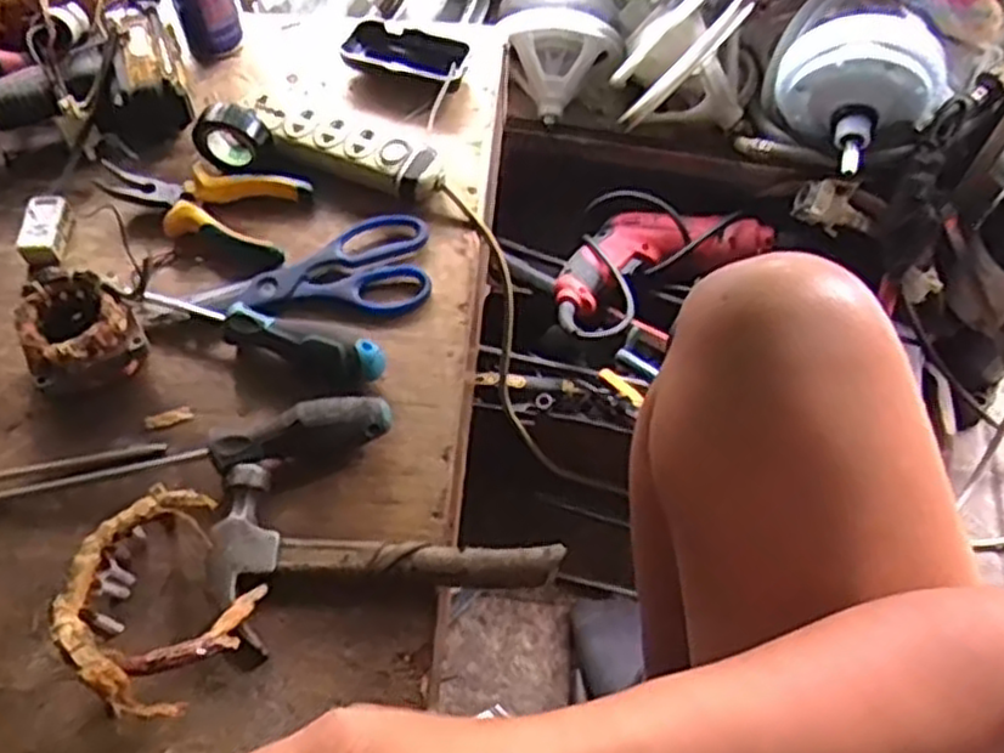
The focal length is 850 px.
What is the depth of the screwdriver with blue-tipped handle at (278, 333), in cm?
57.8
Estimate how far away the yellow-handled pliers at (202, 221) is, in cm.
64.3
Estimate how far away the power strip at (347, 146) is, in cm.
66.9
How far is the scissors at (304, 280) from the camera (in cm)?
61.8
